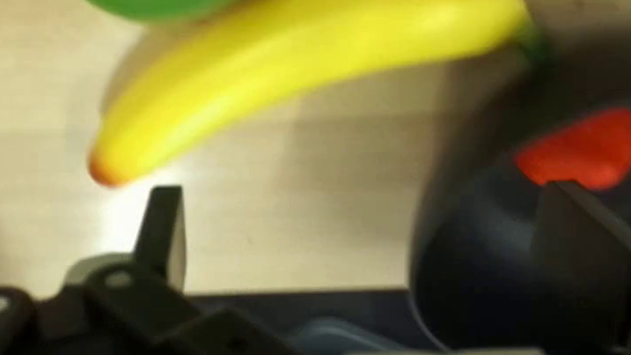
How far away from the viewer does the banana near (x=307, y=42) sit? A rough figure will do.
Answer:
21 centimeters
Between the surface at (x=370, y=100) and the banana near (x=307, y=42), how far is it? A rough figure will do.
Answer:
7 centimeters
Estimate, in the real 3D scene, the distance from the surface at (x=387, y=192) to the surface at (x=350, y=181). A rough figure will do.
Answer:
2 centimeters
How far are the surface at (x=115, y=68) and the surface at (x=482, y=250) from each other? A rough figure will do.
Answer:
18 centimeters
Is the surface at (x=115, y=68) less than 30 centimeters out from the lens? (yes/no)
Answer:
yes
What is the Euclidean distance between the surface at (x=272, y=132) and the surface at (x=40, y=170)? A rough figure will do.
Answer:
11 centimeters
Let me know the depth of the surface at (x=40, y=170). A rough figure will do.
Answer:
29 centimeters
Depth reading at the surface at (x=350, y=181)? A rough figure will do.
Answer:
30 centimeters
